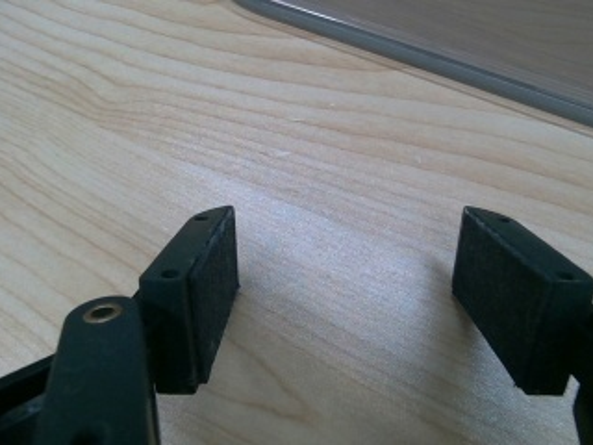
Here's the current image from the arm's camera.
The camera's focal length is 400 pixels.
[request] Let me know the depth of the point at (249,147). Report lengths in cm. Roughly is fine. Don't use digits.
[reply] Thirteen centimetres.
[request] Let me know the depth of the point at (579,128). Report lengths in cm. Roughly is fine. Don't use digits.
[reply] Thirteen centimetres.
[request] Let me know the depth of the point at (104,54). Report lengths in cm. Roughly is fine. Don't use digits.
[reply] Sixteen centimetres.
[request] Let me know the depth of the point at (506,343). Report lengths in cm. Roughly is fine. Don't use digits.
[reply] Seven centimetres.
[request] Let me know the depth of the point at (584,173). Report lengths in cm. Roughly is fine. Don't use digits.
[reply] Twelve centimetres.
[request] Let me know the depth of the point at (41,369). Report lengths in cm. Roughly is fine. Don't use digits.
[reply] Seven centimetres.
[request] what is distance of the point at (89,308) to the camera
Report lengths in cm. Roughly is fine. Don't use digits.
[reply] Seven centimetres.
